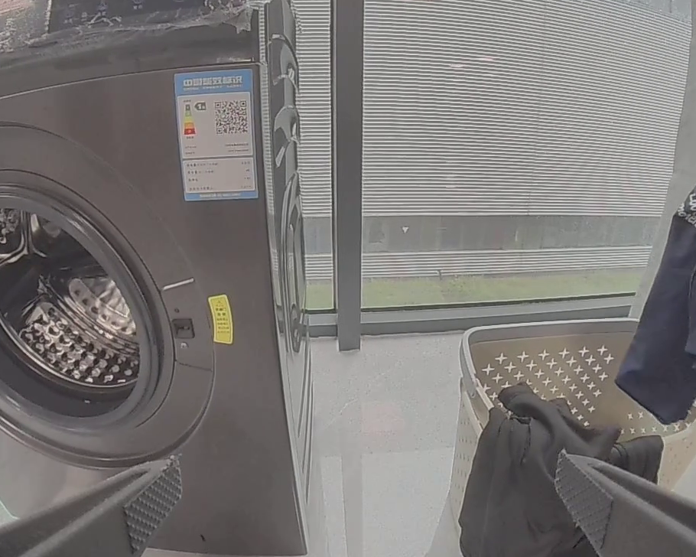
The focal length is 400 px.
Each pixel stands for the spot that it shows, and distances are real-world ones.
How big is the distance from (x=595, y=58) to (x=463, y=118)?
475mm

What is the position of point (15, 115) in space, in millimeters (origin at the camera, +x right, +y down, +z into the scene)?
(-314, -149, 290)

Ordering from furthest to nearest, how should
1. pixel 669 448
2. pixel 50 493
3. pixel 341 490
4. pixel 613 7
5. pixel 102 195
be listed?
pixel 613 7 > pixel 341 490 > pixel 50 493 > pixel 669 448 > pixel 102 195

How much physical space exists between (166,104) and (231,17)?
9.0cm

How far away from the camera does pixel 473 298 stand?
1.310 meters

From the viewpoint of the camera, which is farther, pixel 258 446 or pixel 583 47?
pixel 583 47

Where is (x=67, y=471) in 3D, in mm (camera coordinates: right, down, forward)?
(-420, 292, 489)

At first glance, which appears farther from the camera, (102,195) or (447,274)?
(447,274)

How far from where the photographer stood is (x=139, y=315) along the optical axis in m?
0.383

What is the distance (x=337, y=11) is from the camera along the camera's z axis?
80.2cm

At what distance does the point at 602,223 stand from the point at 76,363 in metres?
1.510

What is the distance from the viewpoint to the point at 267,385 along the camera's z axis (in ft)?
1.383

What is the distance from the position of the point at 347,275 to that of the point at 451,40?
714mm

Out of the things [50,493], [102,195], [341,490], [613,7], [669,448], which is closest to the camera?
[102,195]

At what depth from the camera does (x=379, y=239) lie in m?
1.202

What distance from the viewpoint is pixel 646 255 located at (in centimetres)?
129.2

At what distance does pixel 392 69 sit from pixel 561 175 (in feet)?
2.053

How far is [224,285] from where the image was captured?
0.369m

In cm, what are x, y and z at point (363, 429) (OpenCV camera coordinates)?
(3.4, 34.6, 87.8)

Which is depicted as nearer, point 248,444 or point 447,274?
point 248,444

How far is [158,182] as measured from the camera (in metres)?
0.327

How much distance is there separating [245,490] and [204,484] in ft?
0.183

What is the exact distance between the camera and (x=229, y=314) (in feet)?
1.253
